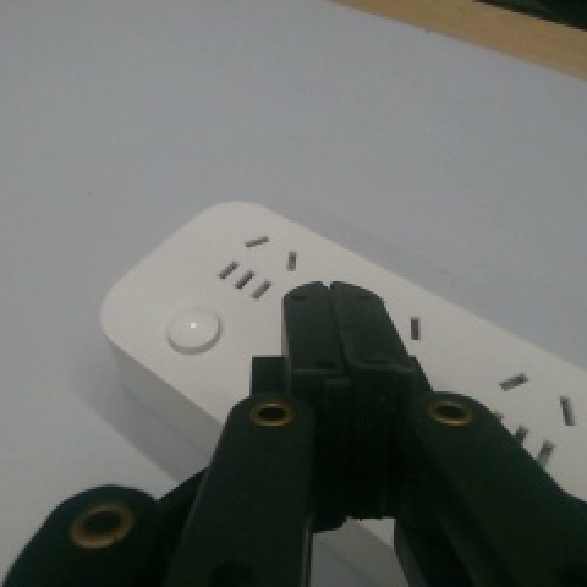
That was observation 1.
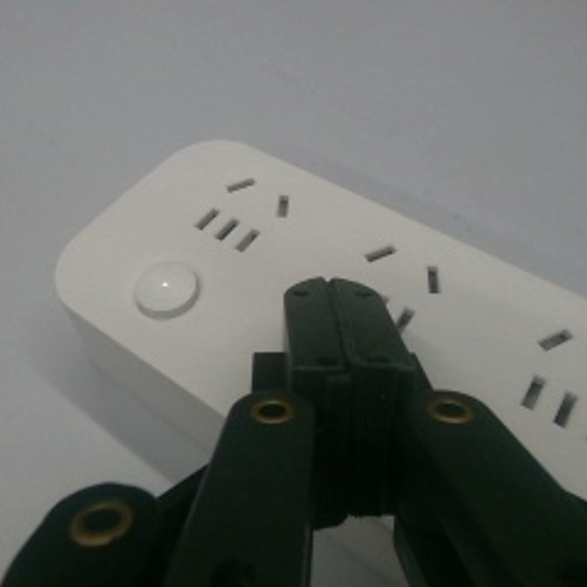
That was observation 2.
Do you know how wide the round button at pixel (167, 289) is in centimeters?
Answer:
1.5 cm
